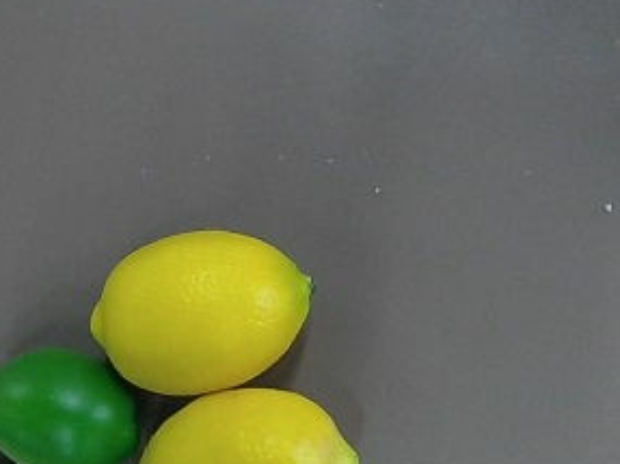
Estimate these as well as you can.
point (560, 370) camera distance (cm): 42.7
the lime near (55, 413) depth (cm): 39.8
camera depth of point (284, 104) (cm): 45.1
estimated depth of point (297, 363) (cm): 43.8
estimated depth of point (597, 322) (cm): 42.8
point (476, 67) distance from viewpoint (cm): 44.4
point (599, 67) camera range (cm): 43.9
